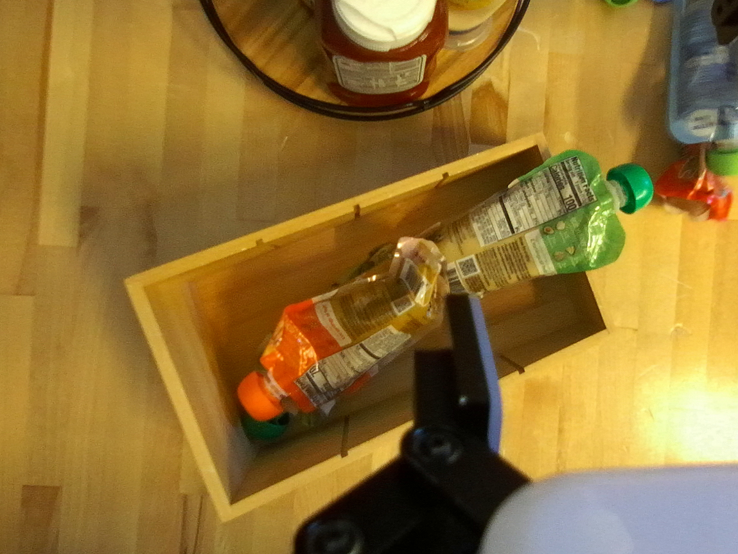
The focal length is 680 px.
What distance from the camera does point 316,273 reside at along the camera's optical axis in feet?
1.631

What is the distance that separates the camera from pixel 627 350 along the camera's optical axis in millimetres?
509

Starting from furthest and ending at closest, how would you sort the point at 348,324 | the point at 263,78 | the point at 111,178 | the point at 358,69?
the point at 111,178 → the point at 263,78 → the point at 348,324 → the point at 358,69

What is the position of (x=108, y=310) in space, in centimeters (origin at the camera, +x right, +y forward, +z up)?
(-19.0, 50.3, -2.4)

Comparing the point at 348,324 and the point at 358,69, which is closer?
the point at 358,69

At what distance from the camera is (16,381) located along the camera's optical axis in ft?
1.649

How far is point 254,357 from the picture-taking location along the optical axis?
0.496m

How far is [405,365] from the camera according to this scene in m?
0.499

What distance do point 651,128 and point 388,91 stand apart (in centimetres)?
22.1

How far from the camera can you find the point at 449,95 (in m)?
0.474

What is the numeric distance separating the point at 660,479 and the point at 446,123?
0.448 metres

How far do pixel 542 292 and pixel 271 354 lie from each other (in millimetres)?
206

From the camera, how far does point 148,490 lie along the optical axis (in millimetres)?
506

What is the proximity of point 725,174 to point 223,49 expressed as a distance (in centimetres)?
36.6

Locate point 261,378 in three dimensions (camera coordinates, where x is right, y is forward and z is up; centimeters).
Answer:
(-6.9, 43.8, -6.5)

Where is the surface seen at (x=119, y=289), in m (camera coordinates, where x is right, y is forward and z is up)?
(-0.183, 0.502, -0.009)

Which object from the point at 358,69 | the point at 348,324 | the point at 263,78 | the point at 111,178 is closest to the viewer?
the point at 358,69

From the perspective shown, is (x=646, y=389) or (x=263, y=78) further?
(x=646, y=389)

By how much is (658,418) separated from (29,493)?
1.551 ft

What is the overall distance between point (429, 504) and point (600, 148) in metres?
0.458

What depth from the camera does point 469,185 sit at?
0.489m

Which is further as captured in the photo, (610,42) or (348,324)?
(610,42)

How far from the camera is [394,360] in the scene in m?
0.499
